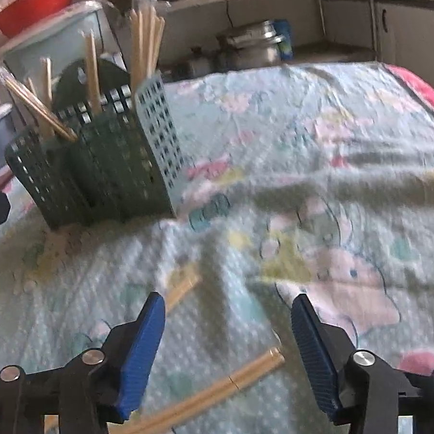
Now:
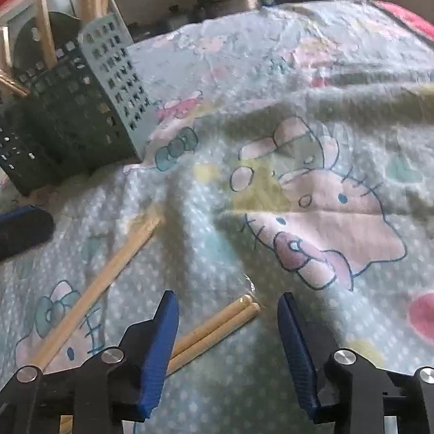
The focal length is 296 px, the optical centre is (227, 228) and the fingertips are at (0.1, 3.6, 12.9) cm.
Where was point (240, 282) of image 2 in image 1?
[268, 337]
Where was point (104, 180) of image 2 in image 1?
[140, 231]
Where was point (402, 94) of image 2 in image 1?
[410, 179]
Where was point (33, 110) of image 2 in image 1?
[76, 154]
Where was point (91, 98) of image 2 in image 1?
[137, 154]
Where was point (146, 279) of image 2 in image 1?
[185, 329]
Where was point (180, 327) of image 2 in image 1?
[217, 371]
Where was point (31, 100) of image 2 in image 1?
[78, 147]
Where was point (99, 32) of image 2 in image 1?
[149, 92]
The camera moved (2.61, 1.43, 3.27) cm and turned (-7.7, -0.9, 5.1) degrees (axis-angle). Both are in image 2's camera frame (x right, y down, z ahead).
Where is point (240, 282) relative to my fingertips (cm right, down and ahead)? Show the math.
Match in image 1: (268, 337)
Lens distortion: too large to triangulate
Depth by eye ≈ 14.1 cm
Right of the camera = (x - centre x) · depth / focal length = (240 - 227) · 14.1 / 296 = 0.6 cm
Down from the camera = (y - centre y) · depth / focal length = (282 - 228) · 14.1 / 296 = 2.6 cm
Offset = (right, down, depth) - fingertips = (0.6, 2.6, 14.1) - (0.1, 3.6, 12.9) = (0.5, -1.0, 1.2) cm
Between the fingers? maybe
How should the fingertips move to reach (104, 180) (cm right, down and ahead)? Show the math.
Match in image 1: (140, 231)
Lens distortion: too large to triangulate
Depth by eye ≈ 23.4 cm
Right of the camera ≈ -10.5 cm
Down from the camera ≈ -4.0 cm
Offset = (right, down, depth) - fingertips = (-10.5, -4.0, 23.4) - (0.1, 3.6, 12.9) = (-10.6, -7.6, 10.5) cm
Between the fingers? no
